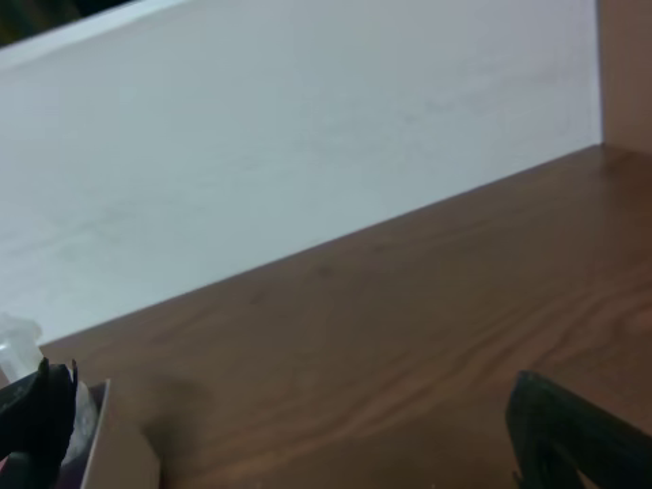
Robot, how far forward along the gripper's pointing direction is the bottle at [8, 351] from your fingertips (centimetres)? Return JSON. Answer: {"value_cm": 13.0}
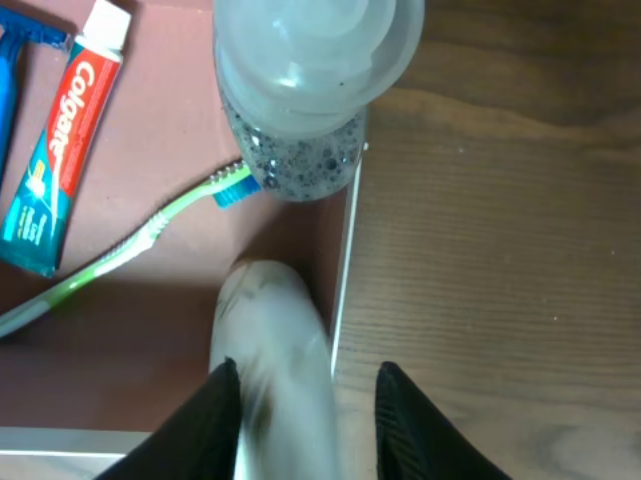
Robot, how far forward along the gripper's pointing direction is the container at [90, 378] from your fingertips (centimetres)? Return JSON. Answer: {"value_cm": 9.9}
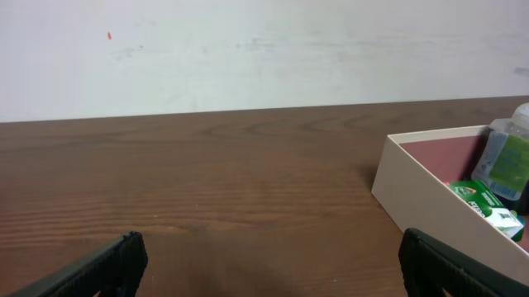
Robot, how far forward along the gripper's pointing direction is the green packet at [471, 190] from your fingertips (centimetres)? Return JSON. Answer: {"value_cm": 19.9}
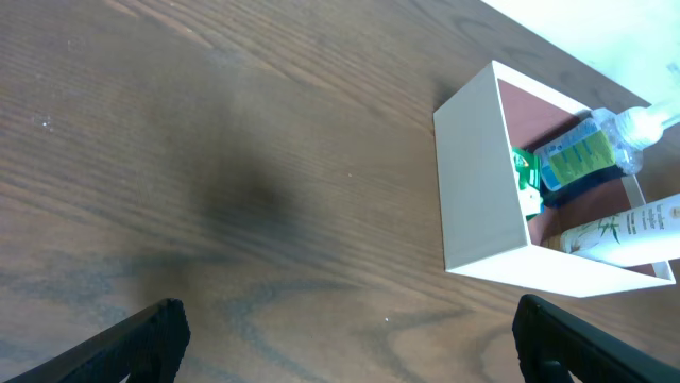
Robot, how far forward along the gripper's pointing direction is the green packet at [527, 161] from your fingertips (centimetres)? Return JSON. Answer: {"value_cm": 29.1}
